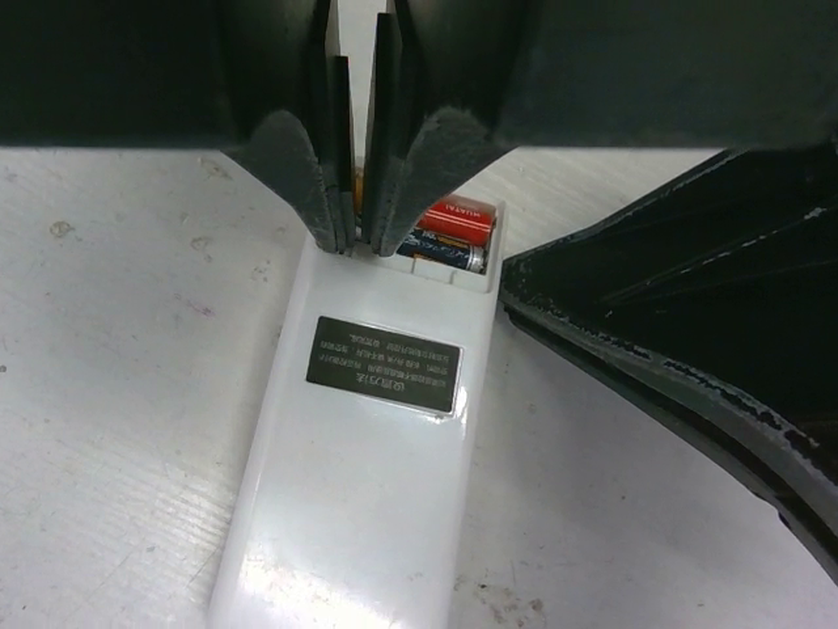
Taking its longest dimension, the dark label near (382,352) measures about four centimetres.
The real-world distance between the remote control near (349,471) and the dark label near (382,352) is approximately three centimetres.
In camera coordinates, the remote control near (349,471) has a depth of thirteen centimetres.
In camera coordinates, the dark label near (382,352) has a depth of fourteen centimetres.
